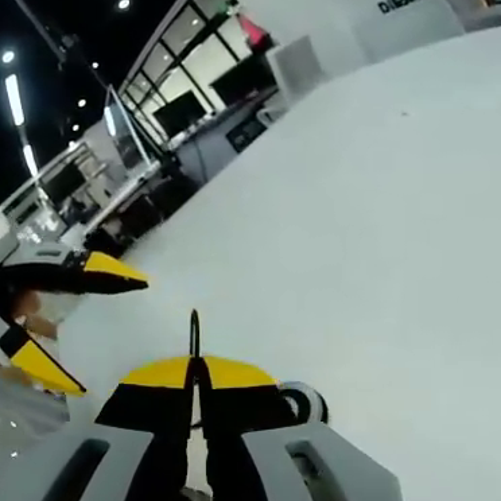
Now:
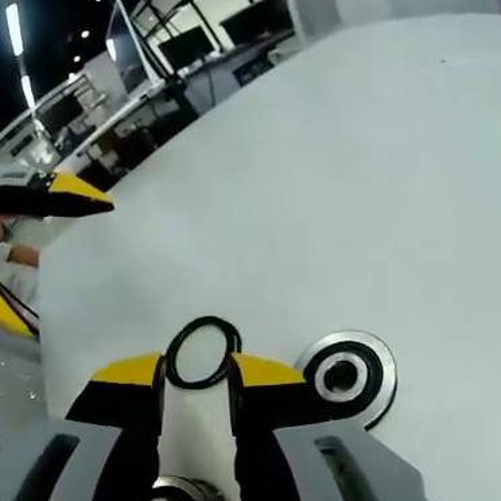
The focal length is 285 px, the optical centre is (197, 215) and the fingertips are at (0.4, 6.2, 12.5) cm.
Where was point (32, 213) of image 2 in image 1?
[69, 289]
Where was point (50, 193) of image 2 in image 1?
[85, 271]
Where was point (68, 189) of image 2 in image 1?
[102, 268]
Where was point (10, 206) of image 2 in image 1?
[47, 282]
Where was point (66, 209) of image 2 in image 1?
[101, 286]
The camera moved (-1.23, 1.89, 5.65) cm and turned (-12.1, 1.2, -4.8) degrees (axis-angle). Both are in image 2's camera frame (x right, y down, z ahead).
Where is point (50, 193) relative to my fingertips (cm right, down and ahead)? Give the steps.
In image 1: (85, 271)
Lens distortion: too large to triangulate
Estimated depth ≈ 17.8 cm
Right of the camera ≈ -10.1 cm
Down from the camera ≈ -1.5 cm
From the fingertips = (right, down, depth) - fingertips = (-10.1, -1.5, 17.8) - (0.4, 6.2, 12.5) = (-10.5, -7.7, 5.3) cm
Between the fingers? no
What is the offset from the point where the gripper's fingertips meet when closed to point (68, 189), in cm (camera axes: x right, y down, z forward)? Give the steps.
In image 1: (102, 268)
Lens distortion: too large to triangulate
Estimated depth ≈ 17.9 cm
Right of the camera ≈ -8.7 cm
Down from the camera ≈ -1.8 cm
From the fingertips = (right, down, depth) - fingertips = (-8.7, -1.8, 17.9) - (0.4, 6.2, 12.5) = (-9.1, -8.0, 5.4) cm
Between the fingers? no
